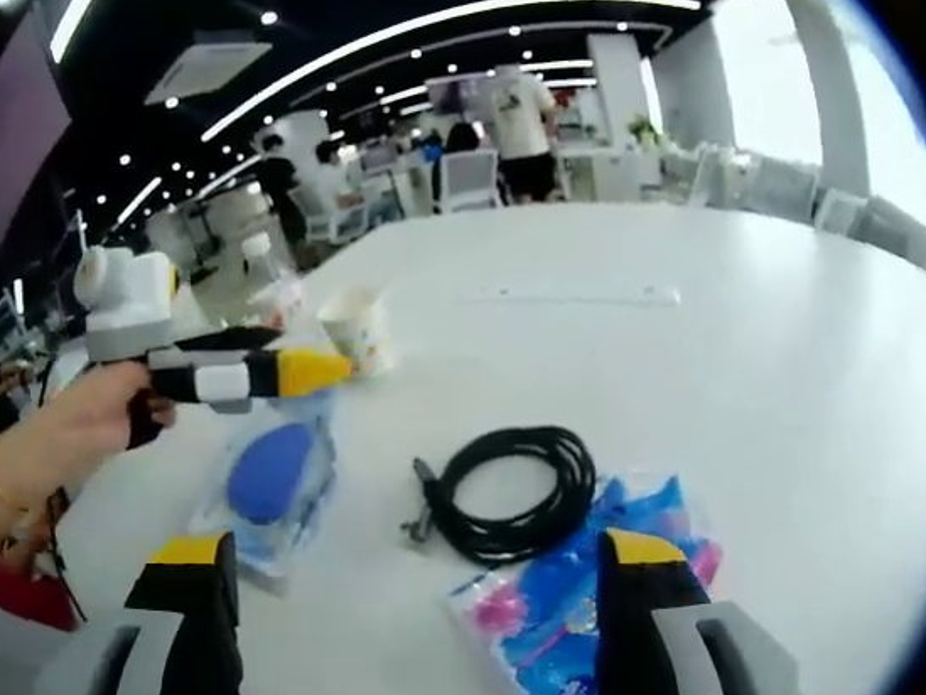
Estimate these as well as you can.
A gripper closing on the cup located at column 351, row 319 needs an opening of about 5.5 centimeters.
